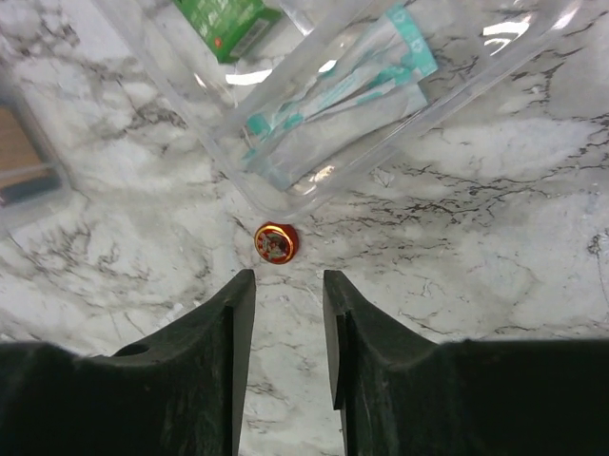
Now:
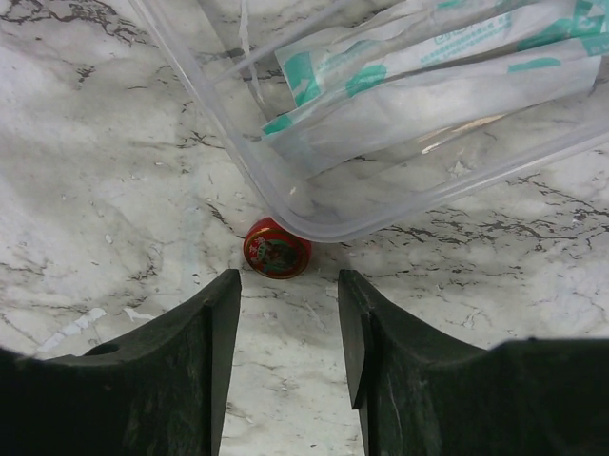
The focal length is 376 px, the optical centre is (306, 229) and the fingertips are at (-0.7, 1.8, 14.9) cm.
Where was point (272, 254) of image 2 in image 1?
[271, 244]
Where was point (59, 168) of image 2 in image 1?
[154, 205]
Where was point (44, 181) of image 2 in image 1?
[147, 215]
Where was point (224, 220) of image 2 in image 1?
[244, 227]
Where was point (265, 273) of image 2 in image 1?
[271, 260]
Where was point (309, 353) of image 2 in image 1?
[317, 331]
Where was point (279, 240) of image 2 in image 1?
[273, 233]
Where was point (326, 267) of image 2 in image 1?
[312, 254]
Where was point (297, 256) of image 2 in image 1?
[287, 243]
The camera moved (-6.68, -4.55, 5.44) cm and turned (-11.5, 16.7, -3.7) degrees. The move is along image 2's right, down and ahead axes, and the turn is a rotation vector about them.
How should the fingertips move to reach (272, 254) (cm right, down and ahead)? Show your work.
Same point in image 1: (271, 244)
Lens distortion: small
Corrected for the turn = (271, 244) rotated by (11.5, -16.7, 3.7) degrees = (154, 159)
Shift in x = 154 - 272 = -118 px
Pixels from centre = 154 - 306 = -152 px
Depth = (focal length * move right - pixels from centre * move ahead) / shift = (376 * (-6.68) - (-152) * 5.44) / (-118) = (-2511.68 - (-826.88)) / (-118) = -1684.8 / (-118) = 14.3 cm
Right of the camera = (x - centre x) * depth / focal length = (272 - 306) * 14.3 / 376 = -1.3 cm
Down from the camera = (y - centre y) * depth / focal length = (254 - 229) * 14.3 / 376 = 1.0 cm
Offset = (right, down, depth) - fingertips = (-1.3, 1.0, 14.3) - (-0.7, 1.8, 14.9) = (-0.6, -0.8, -0.6) cm
If I closed now, would that point be between the fingertips? maybe
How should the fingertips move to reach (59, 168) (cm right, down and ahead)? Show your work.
Same point in image 1: (154, 205)
Lens distortion: small
Corrected for the turn = (154, 205) rotated by (11.5, -16.7, 3.7) degrees = (-1, 98)
Shift in y = 98 - 168 = -70 px
Pixels from centre = 98 - 229 = -131 px
Depth = (focal length * move down - pixels from centre * move ahead) / shift = (376 * (-4.55) - (-131) * 5.44) / (-70) = (-1710.8 - (-712.64)) / (-70) = -998.16 / (-70) = 14.3 cm
Right of the camera: about -9.6 cm
Down from the camera: about -2.3 cm
Offset = (right, down, depth) - fingertips = (-9.6, -2.3, 14.3) - (-0.7, 1.8, 14.9) = (-8.9, -4.1, -0.6) cm
If I closed now, would that point be between the fingertips? no
